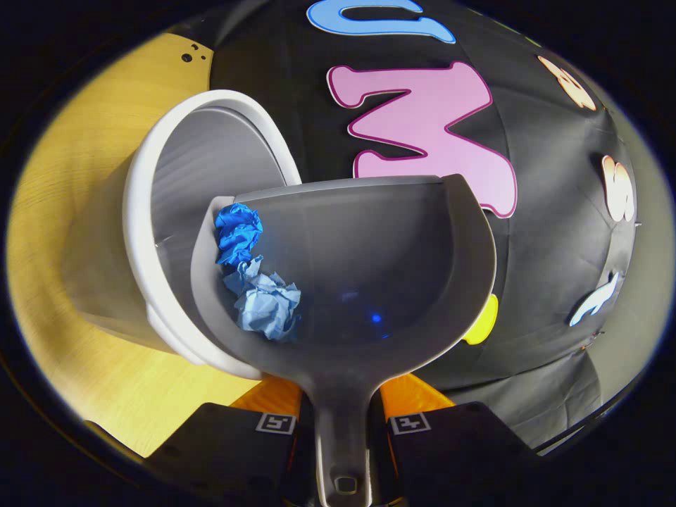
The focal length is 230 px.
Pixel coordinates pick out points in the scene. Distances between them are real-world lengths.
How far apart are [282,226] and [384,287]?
0.087 meters

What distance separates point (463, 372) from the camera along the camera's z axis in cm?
47.8

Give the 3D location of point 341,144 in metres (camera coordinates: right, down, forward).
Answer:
(0.007, -0.209, 0.338)

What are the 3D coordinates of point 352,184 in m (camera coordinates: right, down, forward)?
(0.011, -0.058, 0.159)

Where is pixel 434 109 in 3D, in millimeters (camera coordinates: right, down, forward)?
(155, -267, 269)

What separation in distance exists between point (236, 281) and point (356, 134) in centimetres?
32.0

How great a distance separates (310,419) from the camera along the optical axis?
2.65 inches

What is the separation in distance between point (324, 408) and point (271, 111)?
487 millimetres

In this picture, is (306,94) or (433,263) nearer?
(433,263)

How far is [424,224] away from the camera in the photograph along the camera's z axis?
150 millimetres

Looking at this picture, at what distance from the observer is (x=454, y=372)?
1.588 feet

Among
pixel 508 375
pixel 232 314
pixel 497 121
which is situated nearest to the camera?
pixel 232 314

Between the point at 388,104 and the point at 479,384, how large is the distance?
2.826 ft

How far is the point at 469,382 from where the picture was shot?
493 millimetres

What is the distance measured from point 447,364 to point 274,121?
75.1 centimetres

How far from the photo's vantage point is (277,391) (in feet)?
0.287

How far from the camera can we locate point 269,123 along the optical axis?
15.9 cm

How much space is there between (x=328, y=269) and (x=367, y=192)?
69mm

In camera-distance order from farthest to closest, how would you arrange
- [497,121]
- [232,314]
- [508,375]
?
[508,375], [497,121], [232,314]

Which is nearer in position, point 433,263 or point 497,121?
point 433,263

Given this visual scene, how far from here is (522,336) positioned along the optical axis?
0.395 m

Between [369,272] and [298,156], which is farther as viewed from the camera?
[298,156]

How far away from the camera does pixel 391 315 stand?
135 millimetres
